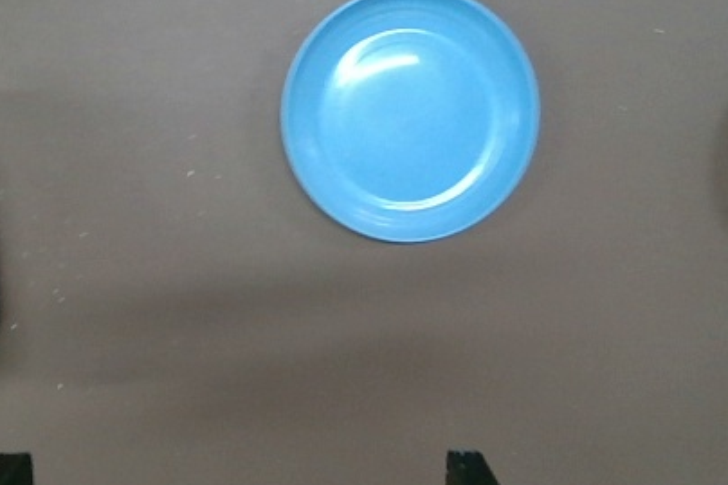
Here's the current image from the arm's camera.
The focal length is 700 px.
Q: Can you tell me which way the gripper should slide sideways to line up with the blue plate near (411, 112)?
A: right
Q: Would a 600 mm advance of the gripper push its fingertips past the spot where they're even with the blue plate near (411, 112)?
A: yes
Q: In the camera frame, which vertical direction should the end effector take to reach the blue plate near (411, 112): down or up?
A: up
